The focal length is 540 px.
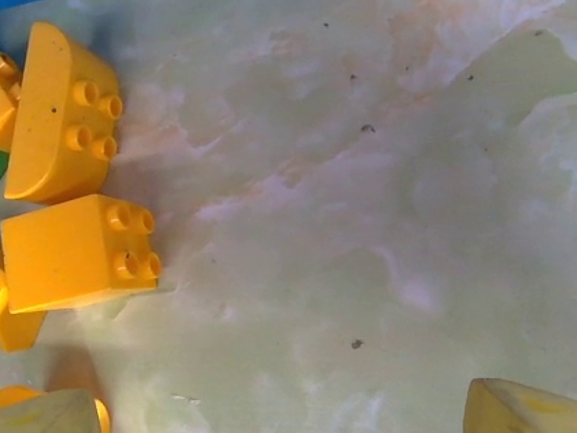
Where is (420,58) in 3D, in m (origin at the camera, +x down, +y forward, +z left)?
(-0.054, 0.181, -0.045)

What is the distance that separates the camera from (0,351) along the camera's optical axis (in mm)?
208

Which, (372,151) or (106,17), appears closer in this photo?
(372,151)

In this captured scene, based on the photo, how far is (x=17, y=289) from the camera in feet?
0.564

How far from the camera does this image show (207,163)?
0.195 metres

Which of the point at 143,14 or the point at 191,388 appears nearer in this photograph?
the point at 191,388

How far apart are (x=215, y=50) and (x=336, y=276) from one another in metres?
0.096

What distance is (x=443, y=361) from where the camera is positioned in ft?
0.555

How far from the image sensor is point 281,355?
181 millimetres

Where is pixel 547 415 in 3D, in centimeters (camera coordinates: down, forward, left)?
(2.8, 7.7, -3.7)

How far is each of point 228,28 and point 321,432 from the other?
0.483ft

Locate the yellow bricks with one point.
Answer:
(76, 252)

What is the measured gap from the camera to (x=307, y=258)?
0.183m

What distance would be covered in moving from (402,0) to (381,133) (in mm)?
48

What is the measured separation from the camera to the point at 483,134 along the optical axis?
0.174 meters

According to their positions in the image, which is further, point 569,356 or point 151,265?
point 151,265

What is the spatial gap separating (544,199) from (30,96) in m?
0.173

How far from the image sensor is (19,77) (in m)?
0.194
